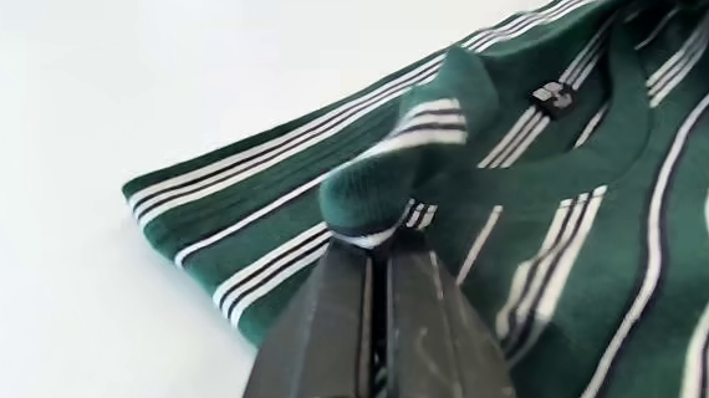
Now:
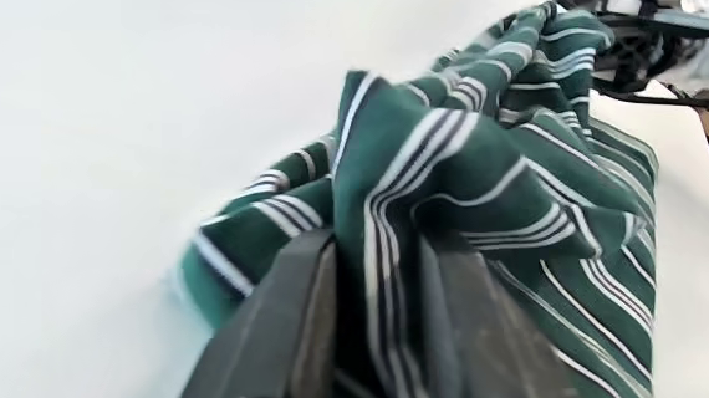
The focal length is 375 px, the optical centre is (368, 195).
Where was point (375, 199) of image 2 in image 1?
moved
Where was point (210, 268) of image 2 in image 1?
moved
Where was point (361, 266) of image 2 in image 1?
moved
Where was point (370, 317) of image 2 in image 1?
moved
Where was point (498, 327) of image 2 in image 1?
on the gripper
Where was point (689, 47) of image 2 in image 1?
out of view
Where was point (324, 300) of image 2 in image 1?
on the gripper
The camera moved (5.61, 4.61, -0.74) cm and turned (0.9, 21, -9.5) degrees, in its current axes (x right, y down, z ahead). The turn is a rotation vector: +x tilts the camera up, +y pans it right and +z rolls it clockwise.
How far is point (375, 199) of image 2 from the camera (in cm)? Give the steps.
In image 1: it moved, so can't triangulate
Estimated depth ≈ 8.0 cm
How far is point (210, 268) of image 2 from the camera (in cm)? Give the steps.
In image 1: it moved, so can't triangulate
Estimated depth ≈ 9.2 cm
